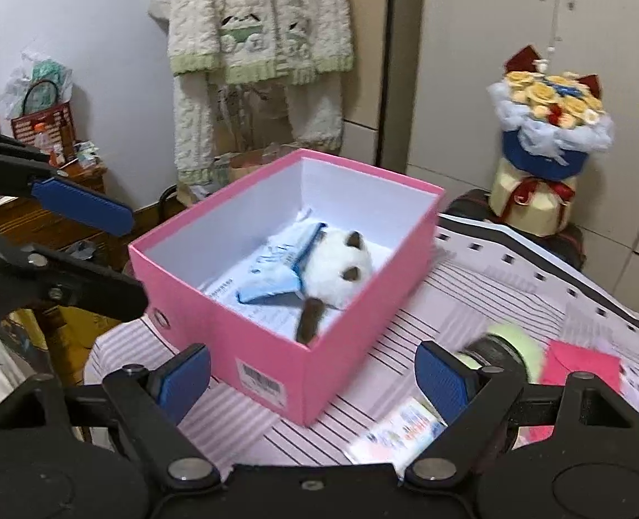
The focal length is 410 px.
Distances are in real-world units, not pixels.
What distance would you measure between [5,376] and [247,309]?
23.31 inches

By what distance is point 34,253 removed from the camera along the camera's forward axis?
121 mm

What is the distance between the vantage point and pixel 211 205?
17.09 inches

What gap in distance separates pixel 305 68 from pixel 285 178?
76.8 centimetres

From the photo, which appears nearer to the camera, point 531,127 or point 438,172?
point 531,127

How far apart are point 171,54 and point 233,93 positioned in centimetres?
67.3

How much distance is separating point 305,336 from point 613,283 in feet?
3.23

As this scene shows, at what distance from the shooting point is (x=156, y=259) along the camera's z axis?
0.39 meters

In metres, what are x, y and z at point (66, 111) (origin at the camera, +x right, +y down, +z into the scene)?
(-0.884, -0.521, 1.187)

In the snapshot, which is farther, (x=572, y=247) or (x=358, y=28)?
(x=358, y=28)

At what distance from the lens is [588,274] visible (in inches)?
38.66

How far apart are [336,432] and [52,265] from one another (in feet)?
0.92

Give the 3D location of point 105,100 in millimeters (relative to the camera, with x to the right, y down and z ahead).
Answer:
(-823, -614, 1359)

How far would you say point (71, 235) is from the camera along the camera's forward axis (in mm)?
1124

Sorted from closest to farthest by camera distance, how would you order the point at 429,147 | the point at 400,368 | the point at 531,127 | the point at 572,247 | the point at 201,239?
the point at 400,368, the point at 201,239, the point at 531,127, the point at 572,247, the point at 429,147

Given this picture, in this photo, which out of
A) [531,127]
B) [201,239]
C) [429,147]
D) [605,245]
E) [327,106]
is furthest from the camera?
[327,106]

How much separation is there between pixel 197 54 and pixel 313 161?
60.3cm

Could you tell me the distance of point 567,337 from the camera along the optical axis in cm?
42.2

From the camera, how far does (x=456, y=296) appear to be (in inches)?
19.02

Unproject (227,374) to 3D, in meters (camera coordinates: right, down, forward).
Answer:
(-0.082, 0.103, 0.355)

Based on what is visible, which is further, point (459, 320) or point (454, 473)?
point (459, 320)

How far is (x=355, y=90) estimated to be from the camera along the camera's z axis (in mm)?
1316

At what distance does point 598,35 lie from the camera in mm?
694
